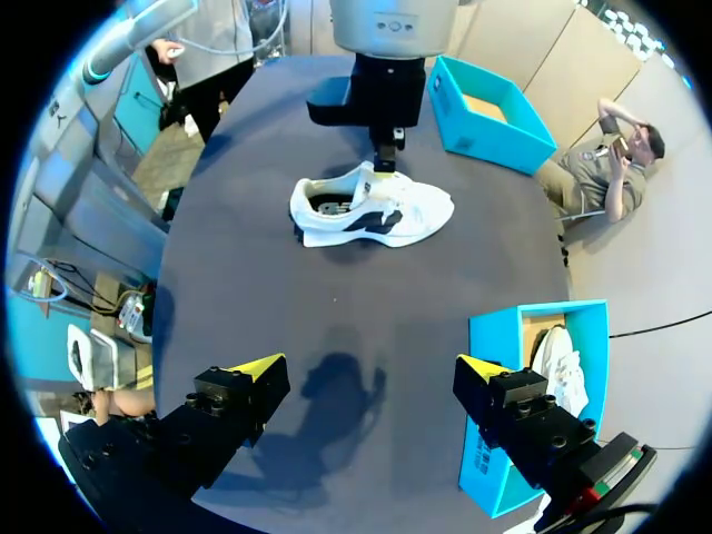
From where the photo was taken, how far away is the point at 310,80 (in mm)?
558

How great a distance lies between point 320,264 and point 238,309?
0.171 metres

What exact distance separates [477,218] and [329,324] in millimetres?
375

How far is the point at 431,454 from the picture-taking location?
32.8cm

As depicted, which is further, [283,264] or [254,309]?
[283,264]

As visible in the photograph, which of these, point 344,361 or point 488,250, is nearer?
point 344,361

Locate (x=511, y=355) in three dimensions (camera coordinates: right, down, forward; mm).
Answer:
(195, 114, 271)

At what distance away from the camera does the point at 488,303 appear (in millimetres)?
417

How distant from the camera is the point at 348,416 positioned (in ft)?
1.105

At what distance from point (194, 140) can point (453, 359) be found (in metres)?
2.305

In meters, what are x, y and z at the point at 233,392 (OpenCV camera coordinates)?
(-0.048, 0.041, 0.063)

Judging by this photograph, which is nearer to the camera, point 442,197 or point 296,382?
point 296,382

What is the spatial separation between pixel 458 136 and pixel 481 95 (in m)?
0.412

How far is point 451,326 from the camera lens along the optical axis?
397 mm

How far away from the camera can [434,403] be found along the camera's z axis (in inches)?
14.06

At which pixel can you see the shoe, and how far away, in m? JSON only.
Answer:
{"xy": [373, 205], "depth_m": 0.336}

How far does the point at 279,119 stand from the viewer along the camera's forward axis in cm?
49.1

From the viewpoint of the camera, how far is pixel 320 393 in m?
0.343
